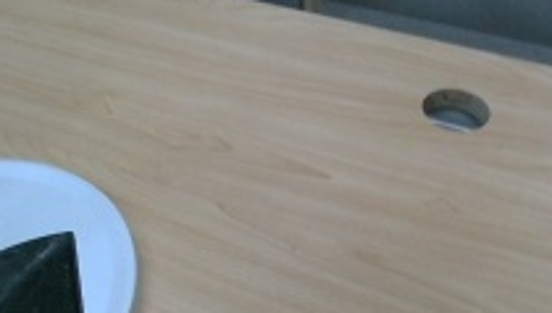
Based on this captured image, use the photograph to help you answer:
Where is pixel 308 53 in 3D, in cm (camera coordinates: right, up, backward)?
(2.7, 8.3, -48.0)

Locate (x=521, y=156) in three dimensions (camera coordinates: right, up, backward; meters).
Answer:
(0.168, 0.000, -0.388)

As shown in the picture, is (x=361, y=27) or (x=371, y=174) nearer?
(x=371, y=174)

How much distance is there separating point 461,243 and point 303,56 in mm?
214

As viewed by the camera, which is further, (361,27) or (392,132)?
(361,27)

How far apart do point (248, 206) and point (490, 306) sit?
0.154 m

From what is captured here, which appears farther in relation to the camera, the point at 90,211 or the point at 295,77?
the point at 295,77

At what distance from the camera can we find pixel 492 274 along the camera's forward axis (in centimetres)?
31.9

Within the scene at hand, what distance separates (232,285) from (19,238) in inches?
4.98

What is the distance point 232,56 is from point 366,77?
0.111m

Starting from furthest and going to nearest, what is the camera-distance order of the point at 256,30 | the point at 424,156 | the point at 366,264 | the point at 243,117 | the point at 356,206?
the point at 256,30 > the point at 243,117 > the point at 424,156 > the point at 356,206 > the point at 366,264

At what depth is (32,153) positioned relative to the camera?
39.8cm

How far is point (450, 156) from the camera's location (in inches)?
15.34

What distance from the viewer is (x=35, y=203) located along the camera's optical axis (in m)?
0.347

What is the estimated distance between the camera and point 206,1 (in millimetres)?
546

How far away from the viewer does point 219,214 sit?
13.99 inches

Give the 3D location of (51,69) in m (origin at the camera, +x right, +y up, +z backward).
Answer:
(-0.179, 0.068, -0.471)

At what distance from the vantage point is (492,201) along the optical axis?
1.180 feet

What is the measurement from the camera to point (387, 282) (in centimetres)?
31.6

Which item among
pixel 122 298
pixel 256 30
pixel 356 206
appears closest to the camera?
pixel 122 298

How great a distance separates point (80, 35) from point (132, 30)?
45 millimetres

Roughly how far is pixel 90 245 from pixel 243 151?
0.405ft

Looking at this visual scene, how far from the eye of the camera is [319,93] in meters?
0.443
